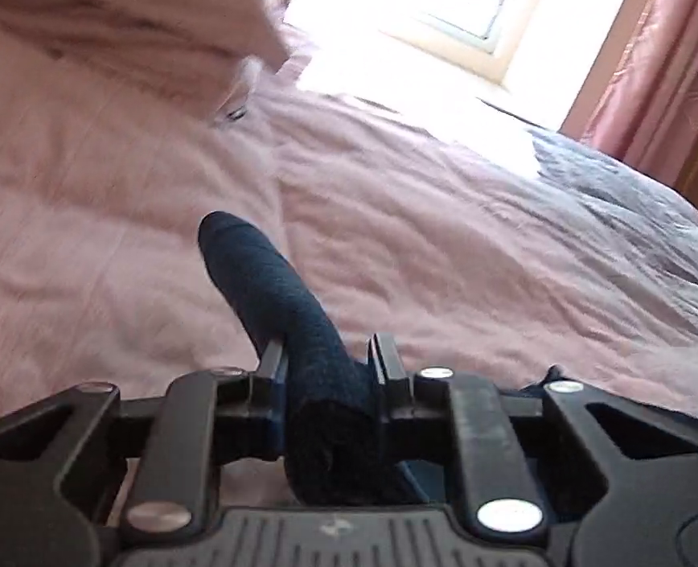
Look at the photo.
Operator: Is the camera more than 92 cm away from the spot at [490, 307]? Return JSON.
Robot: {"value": false}
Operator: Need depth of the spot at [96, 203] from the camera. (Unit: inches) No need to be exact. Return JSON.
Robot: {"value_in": 17}
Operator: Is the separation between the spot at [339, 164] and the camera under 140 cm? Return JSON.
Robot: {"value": true}
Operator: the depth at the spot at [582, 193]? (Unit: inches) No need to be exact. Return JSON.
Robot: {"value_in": 44}
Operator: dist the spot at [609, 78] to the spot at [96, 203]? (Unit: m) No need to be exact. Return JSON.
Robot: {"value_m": 2.04}
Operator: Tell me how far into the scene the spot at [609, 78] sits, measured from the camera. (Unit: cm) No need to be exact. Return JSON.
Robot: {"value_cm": 197}
